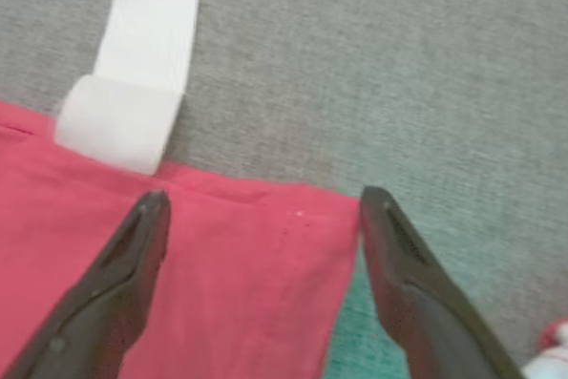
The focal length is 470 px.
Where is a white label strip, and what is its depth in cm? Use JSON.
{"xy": [133, 91], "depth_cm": 12.7}
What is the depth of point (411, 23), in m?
0.15
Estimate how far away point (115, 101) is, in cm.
12.4
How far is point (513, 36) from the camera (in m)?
0.15
